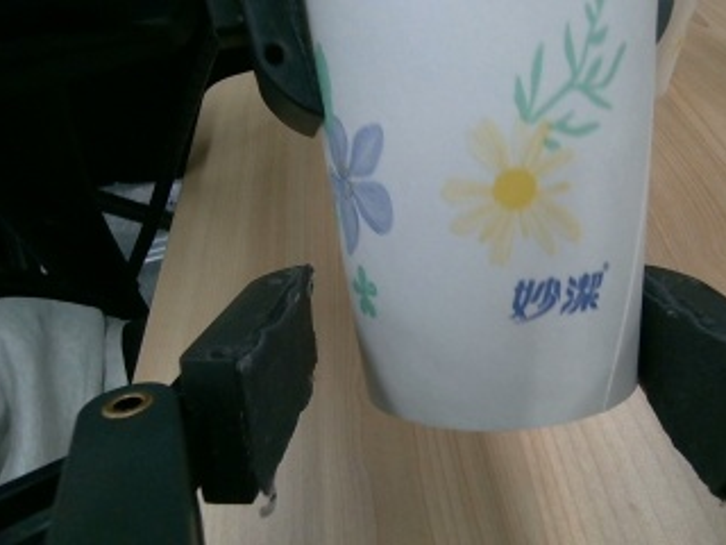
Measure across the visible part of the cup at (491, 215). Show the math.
Physical span ≈ 5.5 cm
Edge pixels: (336, 215), (645, 215)
Span in pixels = 645 − 336 = 309 px
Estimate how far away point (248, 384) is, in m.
0.07
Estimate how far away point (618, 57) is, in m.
0.06
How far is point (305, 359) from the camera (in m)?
0.09
